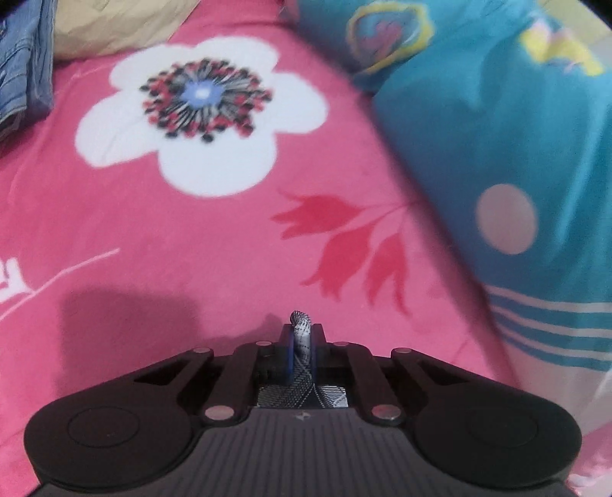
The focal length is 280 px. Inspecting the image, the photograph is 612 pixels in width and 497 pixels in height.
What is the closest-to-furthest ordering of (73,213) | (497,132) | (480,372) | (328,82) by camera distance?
(73,213) < (497,132) < (480,372) < (328,82)

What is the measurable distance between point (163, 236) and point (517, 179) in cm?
26.8

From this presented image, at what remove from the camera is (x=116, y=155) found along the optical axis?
0.578 ft

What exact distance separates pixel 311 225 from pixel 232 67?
20.4 cm

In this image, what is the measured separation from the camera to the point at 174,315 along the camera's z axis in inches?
6.38

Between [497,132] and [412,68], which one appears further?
[412,68]

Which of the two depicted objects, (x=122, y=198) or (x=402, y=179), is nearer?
(x=122, y=198)

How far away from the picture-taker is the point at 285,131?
247mm

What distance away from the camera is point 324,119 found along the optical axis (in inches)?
10.69

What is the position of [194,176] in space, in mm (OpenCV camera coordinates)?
(-84, -67, 199)

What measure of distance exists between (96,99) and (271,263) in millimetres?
233

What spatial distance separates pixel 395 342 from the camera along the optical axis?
0.723 ft

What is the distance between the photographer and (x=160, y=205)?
181 millimetres

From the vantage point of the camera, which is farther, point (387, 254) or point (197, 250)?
point (387, 254)

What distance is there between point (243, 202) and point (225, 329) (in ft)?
0.312

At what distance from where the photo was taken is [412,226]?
267mm

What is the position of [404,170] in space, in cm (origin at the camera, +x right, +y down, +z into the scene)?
(11.0, -10.2, 28.8)

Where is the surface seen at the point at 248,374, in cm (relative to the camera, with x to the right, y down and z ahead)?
(-1.6, 3.1, 7.5)

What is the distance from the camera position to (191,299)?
17.0cm

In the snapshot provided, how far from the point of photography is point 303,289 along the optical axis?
0.205 metres

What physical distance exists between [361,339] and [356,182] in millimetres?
144

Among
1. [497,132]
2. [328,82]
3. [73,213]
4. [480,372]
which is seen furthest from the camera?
[328,82]

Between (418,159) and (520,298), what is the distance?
6.60 inches
